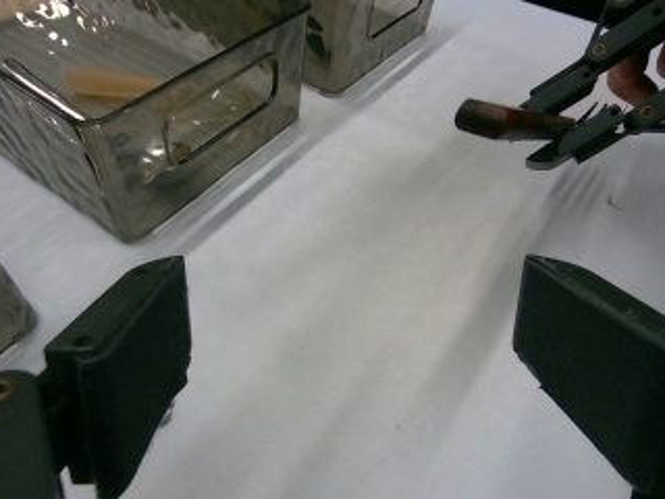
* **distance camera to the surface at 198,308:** 8.4 inches
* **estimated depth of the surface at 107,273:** 8.6 inches
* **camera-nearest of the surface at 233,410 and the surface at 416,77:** The surface at 233,410
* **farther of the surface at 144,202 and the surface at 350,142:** The surface at 350,142
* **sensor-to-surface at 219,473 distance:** 6.7 inches
